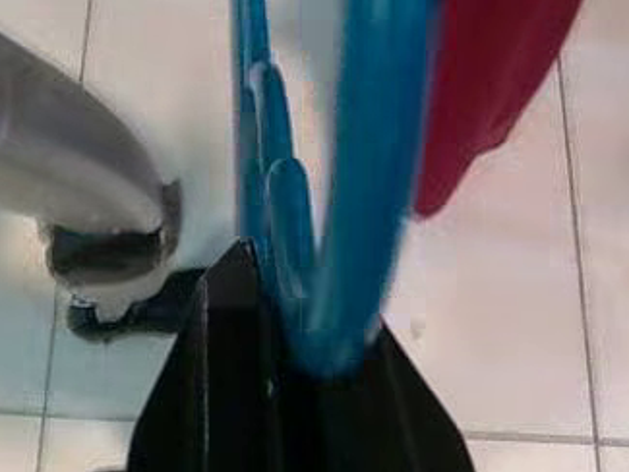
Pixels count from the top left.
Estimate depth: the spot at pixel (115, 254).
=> 54 cm.
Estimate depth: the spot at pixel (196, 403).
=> 8 cm.
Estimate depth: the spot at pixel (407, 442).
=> 7 cm.
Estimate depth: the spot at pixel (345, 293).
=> 6 cm.
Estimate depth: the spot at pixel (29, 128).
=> 38 cm.
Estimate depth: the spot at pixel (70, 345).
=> 89 cm.
